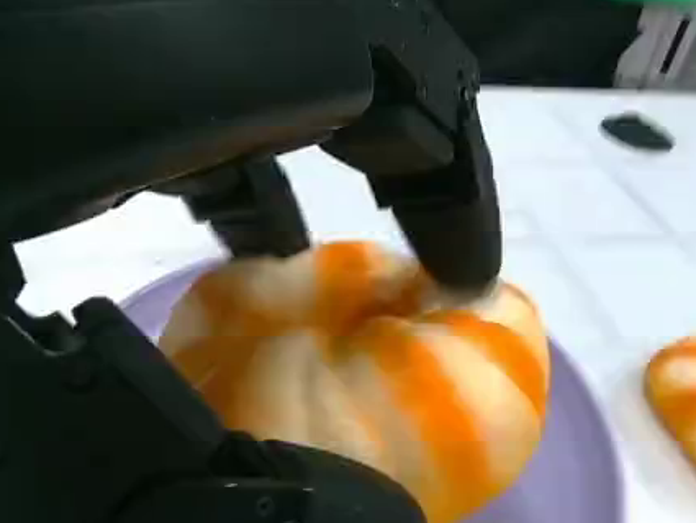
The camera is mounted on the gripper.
The depth gap between the surface at <570, 294> and the farther surface at <536, 59> is 37.7 cm.
Straight-line distance, the surface at <536, 59> to the surface at <485, 28>: 7.3 cm.
For the surface at <162, 318> versus the surface at <352, 181>, closer to the camera is the surface at <162, 318>.
From the lens, the surface at <542, 81> is about 73.7 cm away.
The camera's distance to the surface at <485, 28> comes out to 69.5 cm.
From the surface at <352, 181> to the surface at <570, 294> it is 15.2 cm.
The surface at <544, 512> is at a depth of 22.7 cm.
The distance from the surface at <162, 318> to the surface at <544, 512> is 16.7 cm.
